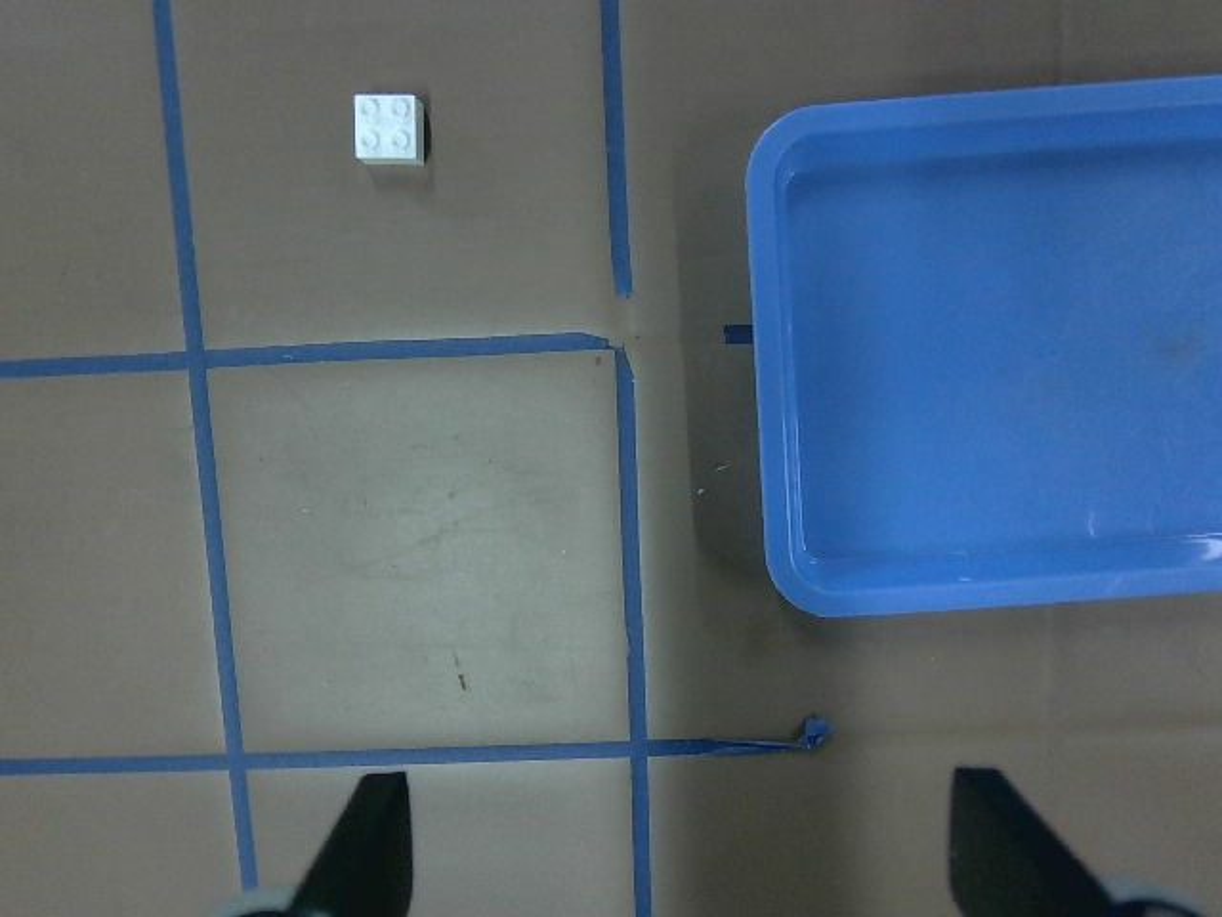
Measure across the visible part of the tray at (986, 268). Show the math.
Actual size: about 26.6 cm
Edges: (981, 94), (1010, 605)
Size in pixels = sqrt((1010 - 981)^2 + (605 - 94)^2) = 512 px
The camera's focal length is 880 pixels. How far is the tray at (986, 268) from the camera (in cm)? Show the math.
Depth = focal length * actual size / size in pixels = 880 * 26.6 / 512 = 45.7 cm
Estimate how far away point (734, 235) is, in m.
0.48
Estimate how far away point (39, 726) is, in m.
0.53
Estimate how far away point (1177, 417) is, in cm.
48.9
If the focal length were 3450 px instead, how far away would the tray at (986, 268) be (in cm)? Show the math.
Depth = focal length * actual size / size in pixels = 3450 * 26.6 / 512 = 179.2 cm
